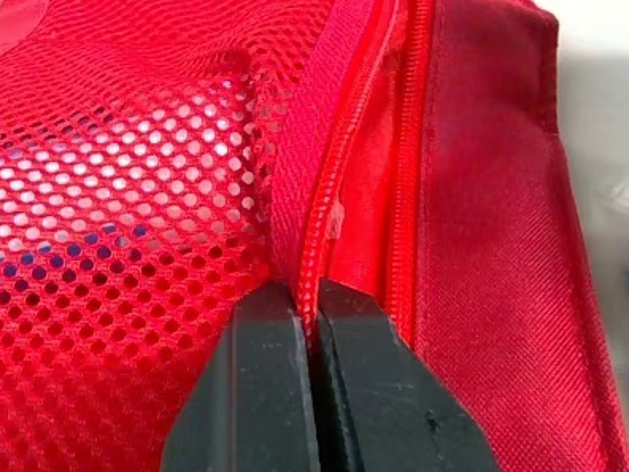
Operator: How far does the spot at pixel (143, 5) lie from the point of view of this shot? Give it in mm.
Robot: Roughly 154mm from the viewpoint.
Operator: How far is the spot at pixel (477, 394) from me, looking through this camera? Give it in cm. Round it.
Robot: It's 12cm away.
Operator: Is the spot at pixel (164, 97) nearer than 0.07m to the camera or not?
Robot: no
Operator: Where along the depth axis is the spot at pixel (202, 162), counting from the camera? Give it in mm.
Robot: It's 113mm away.
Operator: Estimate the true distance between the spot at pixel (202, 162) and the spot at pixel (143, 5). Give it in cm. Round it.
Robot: Roughly 6cm in a straight line.
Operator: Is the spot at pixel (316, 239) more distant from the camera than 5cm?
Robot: yes
